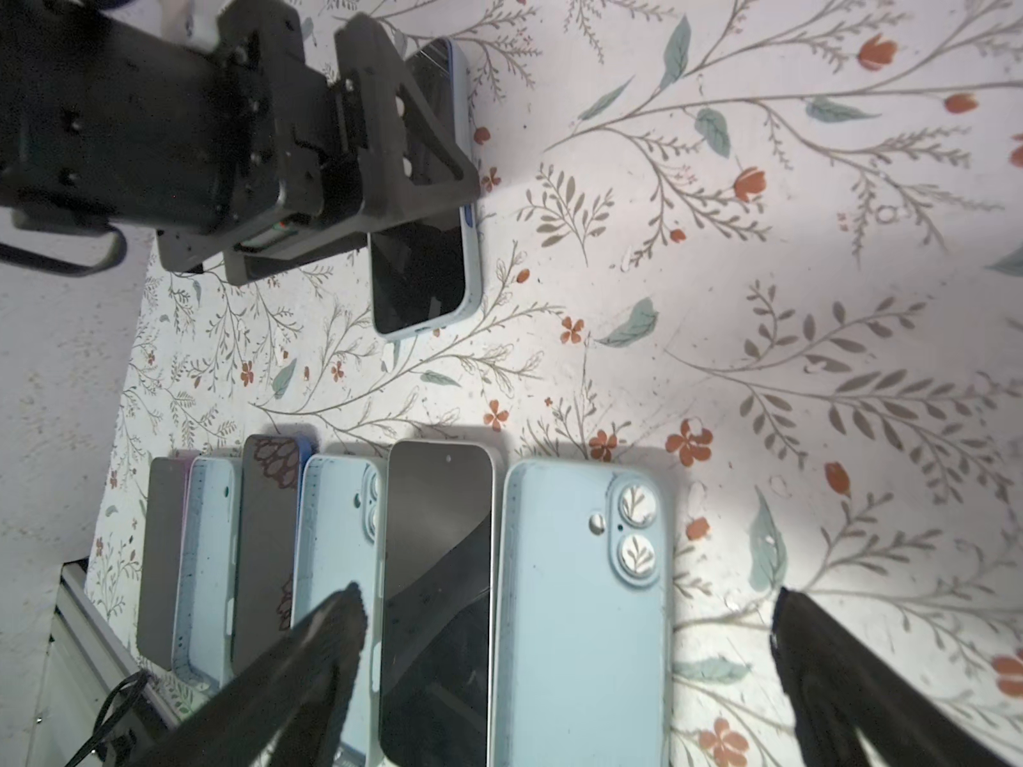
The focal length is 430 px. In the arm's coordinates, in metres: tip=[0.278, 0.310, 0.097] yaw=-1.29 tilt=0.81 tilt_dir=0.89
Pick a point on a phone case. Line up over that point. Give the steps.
Phone case: at (582, 661)
Where the gripper would land: (669, 551)
Gap right in the image: about -0.039 m
Gap up in the image: about -0.045 m
Image right, in the arm's axes = (cos(yaw), sin(yaw)) = (cos(-1.29), sin(-1.29)) = (0.277, -0.961)
Image up, in the arm's axes = (-sin(yaw), cos(yaw)) = (0.961, 0.277)
Move = gap right * image right + gap up * image up = -0.039 * (0.277, -0.961) + (-0.045) * (0.961, 0.277) = (-0.054, 0.025) m
Target = tip + move = (0.278, 0.310) + (-0.054, 0.025) = (0.224, 0.335) m
Distance to move = sqrt((-0.054)^2 + 0.025^2) = 0.060 m
Lined up already (within 0.02 m)? 0.060 >= 0.02, so no
